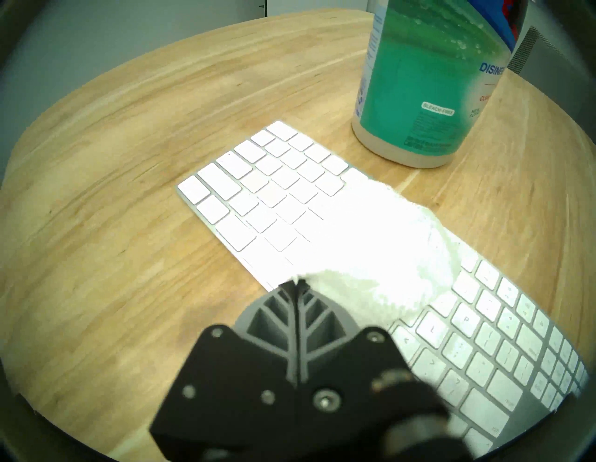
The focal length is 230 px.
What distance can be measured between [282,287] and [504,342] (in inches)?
5.48

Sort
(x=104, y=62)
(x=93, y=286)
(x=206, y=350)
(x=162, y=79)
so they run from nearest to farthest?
(x=206, y=350) → (x=93, y=286) → (x=162, y=79) → (x=104, y=62)

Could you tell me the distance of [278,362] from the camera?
0.062 metres

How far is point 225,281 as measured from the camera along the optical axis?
13.6 centimetres

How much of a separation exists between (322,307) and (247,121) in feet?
0.662

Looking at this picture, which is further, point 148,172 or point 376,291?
point 148,172

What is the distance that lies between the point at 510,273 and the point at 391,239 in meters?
0.104

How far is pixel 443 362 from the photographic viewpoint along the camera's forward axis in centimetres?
10.7

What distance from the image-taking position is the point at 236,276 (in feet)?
0.453

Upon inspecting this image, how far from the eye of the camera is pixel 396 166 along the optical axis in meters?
0.194

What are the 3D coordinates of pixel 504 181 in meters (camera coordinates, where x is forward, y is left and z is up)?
(0.193, -0.210, 0.044)

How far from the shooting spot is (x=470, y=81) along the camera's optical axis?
0.396 feet

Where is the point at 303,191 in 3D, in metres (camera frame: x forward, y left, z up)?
(0.165, -0.007, 0.025)

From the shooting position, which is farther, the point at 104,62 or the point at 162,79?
the point at 104,62

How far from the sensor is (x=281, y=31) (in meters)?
0.397

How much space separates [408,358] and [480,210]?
141 mm

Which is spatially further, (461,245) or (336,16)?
(336,16)

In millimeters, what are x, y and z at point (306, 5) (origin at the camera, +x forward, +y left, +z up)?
(1420, -84, 1641)

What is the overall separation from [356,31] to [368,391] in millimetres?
599

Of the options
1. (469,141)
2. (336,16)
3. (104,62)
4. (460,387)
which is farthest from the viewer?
(104,62)

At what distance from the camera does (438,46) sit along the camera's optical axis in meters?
0.111

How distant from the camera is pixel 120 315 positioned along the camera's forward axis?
122 mm

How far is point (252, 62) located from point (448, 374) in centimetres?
40.3
